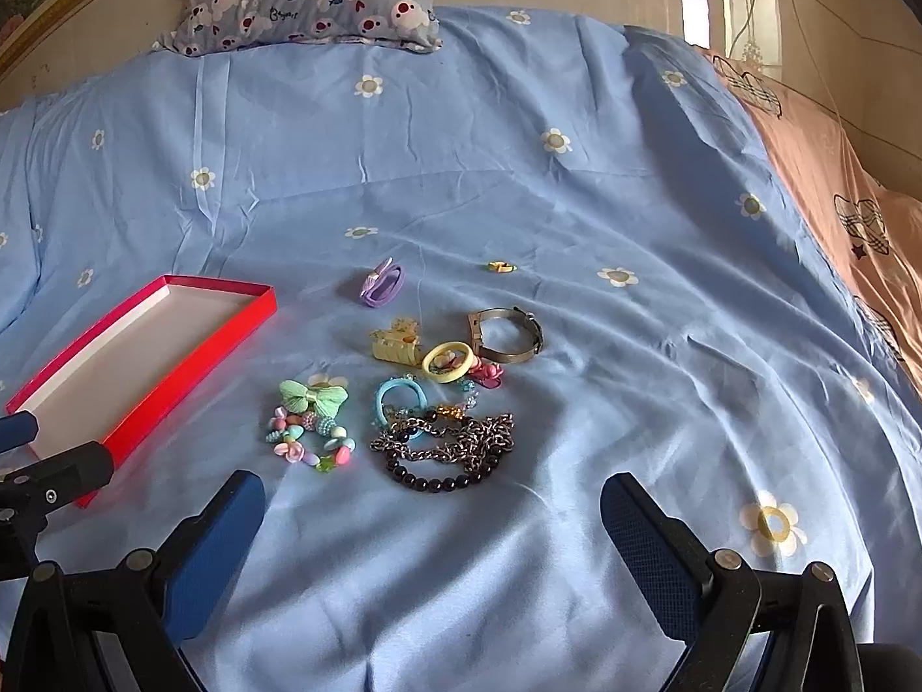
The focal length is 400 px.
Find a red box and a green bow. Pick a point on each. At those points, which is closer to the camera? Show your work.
Red box: at (115, 382), depth ≈ 31.1 cm
Green bow: at (325, 400), depth ≈ 25.9 cm
Comparison: 25.9 < 31.1
Closer: green bow
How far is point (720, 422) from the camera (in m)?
0.22
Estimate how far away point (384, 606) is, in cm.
15.1
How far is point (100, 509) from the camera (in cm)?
19.0
